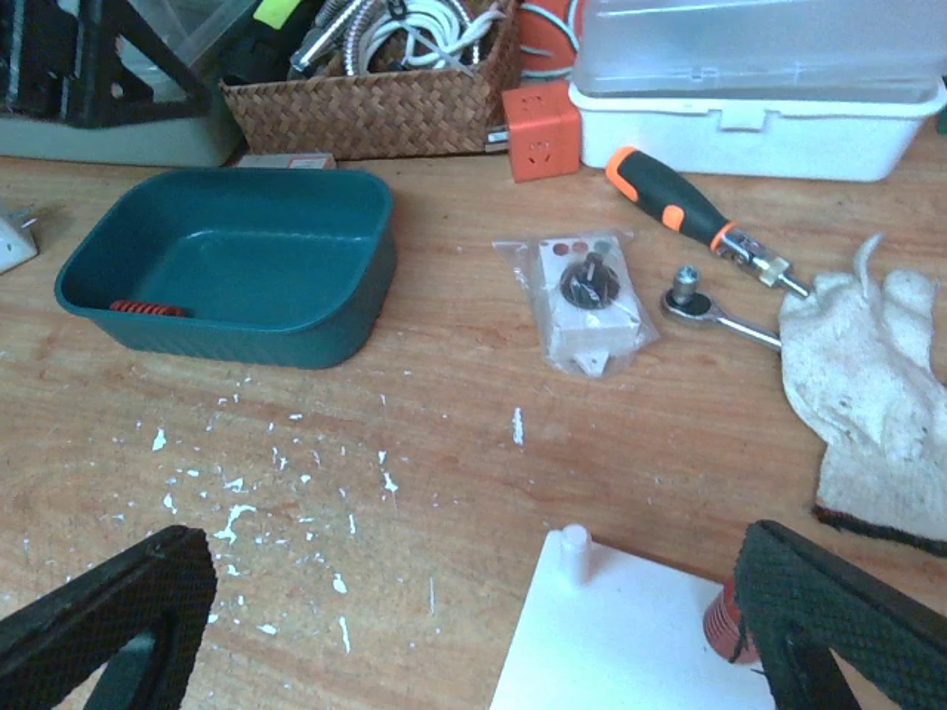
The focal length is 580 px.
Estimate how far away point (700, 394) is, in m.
0.370
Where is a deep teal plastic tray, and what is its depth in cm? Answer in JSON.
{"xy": [228, 266], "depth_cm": 49.9}
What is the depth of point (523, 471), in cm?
35.6
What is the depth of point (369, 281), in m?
0.404
